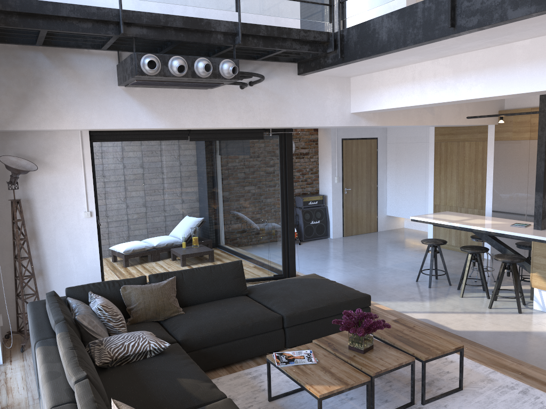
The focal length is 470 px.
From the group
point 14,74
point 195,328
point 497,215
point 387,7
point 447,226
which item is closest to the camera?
point 195,328

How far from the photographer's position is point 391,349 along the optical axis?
341 cm

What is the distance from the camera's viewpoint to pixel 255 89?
17.8ft

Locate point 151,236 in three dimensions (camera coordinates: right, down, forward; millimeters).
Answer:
(-1573, 316, 6105)

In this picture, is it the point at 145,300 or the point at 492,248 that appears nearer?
the point at 145,300

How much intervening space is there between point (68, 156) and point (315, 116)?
2884 millimetres

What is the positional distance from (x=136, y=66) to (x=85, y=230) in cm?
195

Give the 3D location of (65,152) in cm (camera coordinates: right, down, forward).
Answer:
(-214, -61, 487)

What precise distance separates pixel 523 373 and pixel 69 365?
3314 millimetres

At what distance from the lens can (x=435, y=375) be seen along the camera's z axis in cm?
371

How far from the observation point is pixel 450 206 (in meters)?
8.61

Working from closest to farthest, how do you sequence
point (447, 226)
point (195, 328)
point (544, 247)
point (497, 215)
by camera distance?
point (195, 328), point (544, 247), point (447, 226), point (497, 215)

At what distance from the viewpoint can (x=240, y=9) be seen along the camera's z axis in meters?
4.45

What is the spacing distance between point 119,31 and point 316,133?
6657mm

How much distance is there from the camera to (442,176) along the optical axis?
8716 millimetres

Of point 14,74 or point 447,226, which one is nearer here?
point 14,74

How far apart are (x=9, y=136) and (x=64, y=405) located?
3.20 m

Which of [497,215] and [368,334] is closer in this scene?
[368,334]

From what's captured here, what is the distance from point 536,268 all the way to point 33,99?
5637mm

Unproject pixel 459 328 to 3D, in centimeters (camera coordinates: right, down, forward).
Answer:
(203, 127, 513)

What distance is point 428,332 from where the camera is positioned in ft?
12.1

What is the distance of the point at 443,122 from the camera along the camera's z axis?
701cm

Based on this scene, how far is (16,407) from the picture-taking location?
345 centimetres
